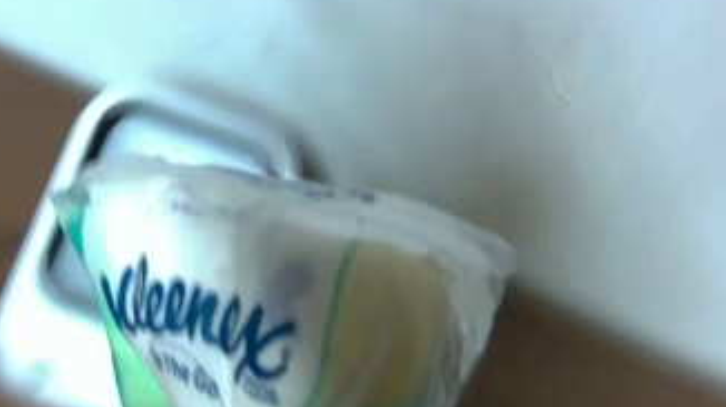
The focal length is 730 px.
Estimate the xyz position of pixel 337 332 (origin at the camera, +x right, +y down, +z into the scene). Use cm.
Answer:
(-0.3, 1.3, 6.9)

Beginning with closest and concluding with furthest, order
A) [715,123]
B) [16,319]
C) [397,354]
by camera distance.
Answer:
[397,354], [16,319], [715,123]

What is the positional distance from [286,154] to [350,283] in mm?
275

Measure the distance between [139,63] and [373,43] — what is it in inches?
4.86

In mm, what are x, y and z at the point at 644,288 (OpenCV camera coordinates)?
(136, 42, 368)

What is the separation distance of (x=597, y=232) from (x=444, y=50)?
4.70 inches

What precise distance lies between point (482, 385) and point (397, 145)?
0.419 ft

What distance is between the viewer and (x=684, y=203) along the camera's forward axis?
315 millimetres

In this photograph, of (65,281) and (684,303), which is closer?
(65,281)

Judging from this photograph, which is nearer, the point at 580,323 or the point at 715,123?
the point at 715,123

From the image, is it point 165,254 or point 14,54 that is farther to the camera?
point 14,54

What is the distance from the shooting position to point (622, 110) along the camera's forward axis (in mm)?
289

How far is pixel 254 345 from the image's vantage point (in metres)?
0.071

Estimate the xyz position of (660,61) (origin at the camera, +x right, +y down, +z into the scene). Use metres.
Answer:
(0.102, -0.049, 0.268)

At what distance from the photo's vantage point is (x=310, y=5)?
0.292m

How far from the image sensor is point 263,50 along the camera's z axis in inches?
12.52

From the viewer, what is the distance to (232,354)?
0.071 metres

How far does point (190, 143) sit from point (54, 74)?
0.135 meters

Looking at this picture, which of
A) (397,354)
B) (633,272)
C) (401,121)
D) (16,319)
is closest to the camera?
(397,354)

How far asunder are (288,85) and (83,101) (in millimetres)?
125

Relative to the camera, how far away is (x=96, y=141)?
0.921 feet

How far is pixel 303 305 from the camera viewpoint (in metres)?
0.070

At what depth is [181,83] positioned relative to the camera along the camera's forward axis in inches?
13.74
